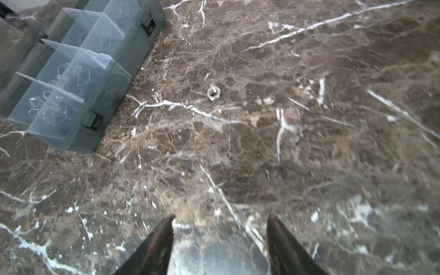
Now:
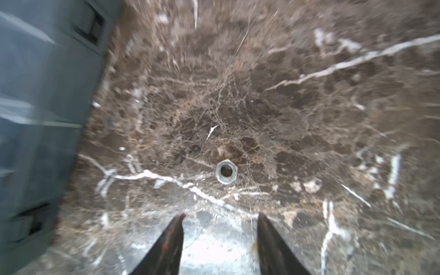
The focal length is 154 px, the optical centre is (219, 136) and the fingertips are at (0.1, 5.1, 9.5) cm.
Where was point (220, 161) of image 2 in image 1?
[210, 89]
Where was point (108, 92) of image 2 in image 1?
[150, 61]
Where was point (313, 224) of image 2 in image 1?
[270, 123]
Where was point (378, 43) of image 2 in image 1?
[304, 24]
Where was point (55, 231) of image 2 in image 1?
[100, 141]
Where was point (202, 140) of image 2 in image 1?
[201, 81]
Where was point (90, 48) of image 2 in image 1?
[146, 36]
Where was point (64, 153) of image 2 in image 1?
[119, 90]
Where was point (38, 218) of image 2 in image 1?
[97, 123]
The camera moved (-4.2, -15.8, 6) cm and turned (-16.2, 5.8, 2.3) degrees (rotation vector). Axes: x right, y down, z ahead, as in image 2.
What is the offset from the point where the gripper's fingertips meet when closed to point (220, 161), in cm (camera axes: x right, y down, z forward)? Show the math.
In image 1: (210, 89)
Lens distortion: small
Corrected for the turn = (210, 89) rotated by (16.2, -5.8, -2.3) degrees = (189, 35)
Disparity in y = 35 - 161 = -126 px
Pixels from centre = 35 - 136 = -101 px
Depth = (focal length * move down - pixels from centre * move ahead) / disparity = (154 * (-15.8) - (-101) * 6) / (-126) = (-2433.2 - (-606)) / (-126) = -1827.2 / (-126) = 14.5 cm
Right of the camera ≈ 0.2 cm
Down from the camera ≈ 2.2 cm
From the fingertips = (right, down, depth) - fingertips = (0.2, 2.2, 14.5) - (0.1, 5.1, 9.5) = (0.1, -2.9, 5.0) cm
Would the fingertips close on that exact spot? no
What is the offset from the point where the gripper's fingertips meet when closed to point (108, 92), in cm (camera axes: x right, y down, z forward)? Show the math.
In image 1: (150, 61)
Lens distortion: small, but non-square pixels can throw off triangulation
Depth by eye ≈ 17.5 cm
Right of the camera ≈ -12.6 cm
Down from the camera ≈ -4.7 cm
From the fingertips = (right, down, depth) - fingertips = (-12.6, -4.7, 17.5) - (0.1, 5.1, 9.5) = (-12.7, -9.8, 8.0) cm
Would the fingertips close on that exact spot? no
